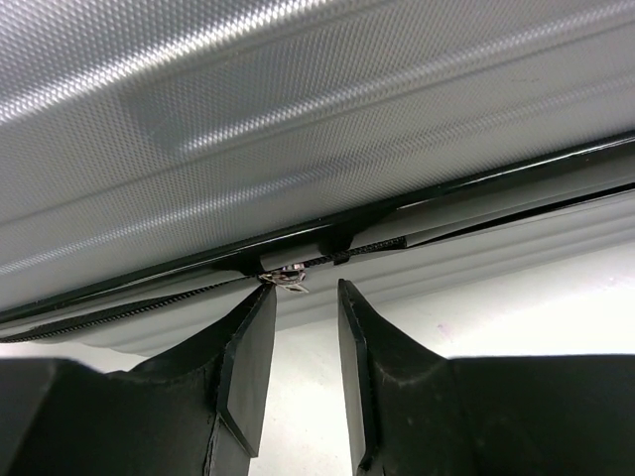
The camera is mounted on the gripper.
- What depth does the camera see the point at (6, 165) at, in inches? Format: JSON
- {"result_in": 2.9}
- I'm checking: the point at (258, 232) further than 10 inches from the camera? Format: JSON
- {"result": false}
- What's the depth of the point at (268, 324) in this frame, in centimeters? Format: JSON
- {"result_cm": 13.1}
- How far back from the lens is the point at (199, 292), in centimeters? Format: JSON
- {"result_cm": 13.6}
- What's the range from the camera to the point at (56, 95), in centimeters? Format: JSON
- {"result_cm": 6.4}
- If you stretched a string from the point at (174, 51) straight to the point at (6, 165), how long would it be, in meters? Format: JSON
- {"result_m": 0.042}
